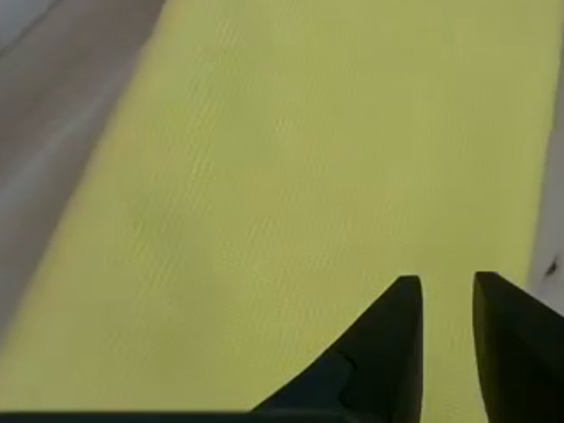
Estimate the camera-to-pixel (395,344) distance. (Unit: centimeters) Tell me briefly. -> It's 7.3 cm away.
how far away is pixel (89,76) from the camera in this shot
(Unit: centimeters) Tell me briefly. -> Around 20.7 cm.
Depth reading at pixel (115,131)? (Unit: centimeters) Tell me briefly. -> Its depth is about 19.4 cm.
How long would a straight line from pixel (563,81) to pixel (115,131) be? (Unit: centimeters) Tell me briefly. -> About 16.8 cm apart.
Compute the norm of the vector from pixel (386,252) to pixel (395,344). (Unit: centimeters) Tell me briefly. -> Estimated: 11.0 cm.
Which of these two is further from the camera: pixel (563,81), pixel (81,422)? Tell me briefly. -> The more distant is pixel (563,81).
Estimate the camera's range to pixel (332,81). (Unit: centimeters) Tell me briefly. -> The depth is 20.0 cm.
